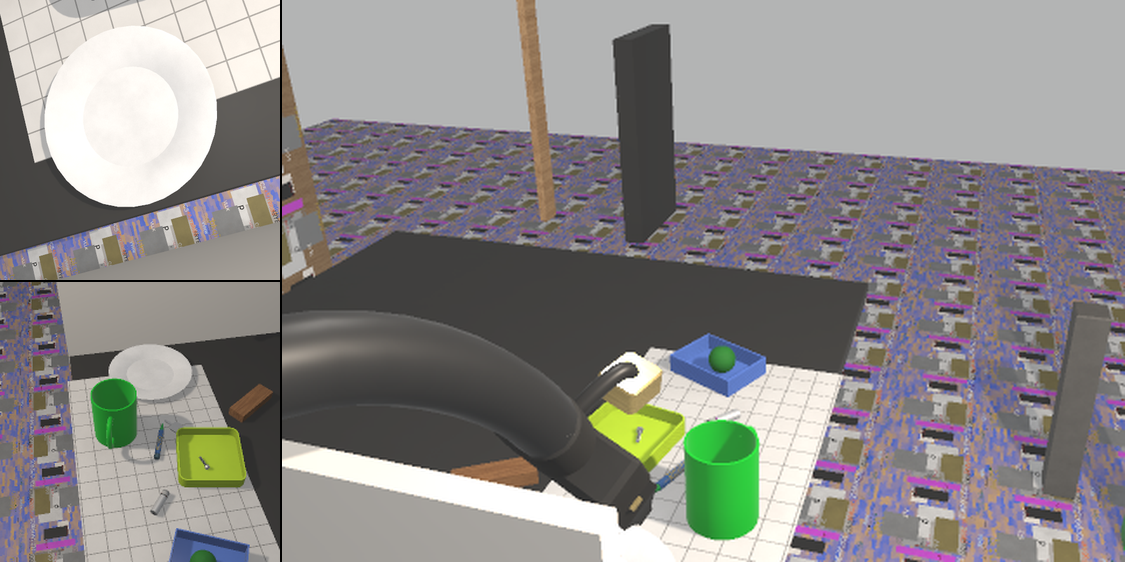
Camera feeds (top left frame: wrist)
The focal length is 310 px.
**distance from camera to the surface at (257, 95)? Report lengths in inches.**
12.1 in

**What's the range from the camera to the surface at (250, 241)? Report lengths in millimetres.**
916 mm

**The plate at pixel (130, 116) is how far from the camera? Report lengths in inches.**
13.6 in

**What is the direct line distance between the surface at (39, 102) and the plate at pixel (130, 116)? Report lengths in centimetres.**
11.9 cm

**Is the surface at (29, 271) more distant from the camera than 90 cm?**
yes

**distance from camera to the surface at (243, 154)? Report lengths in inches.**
12.1 in

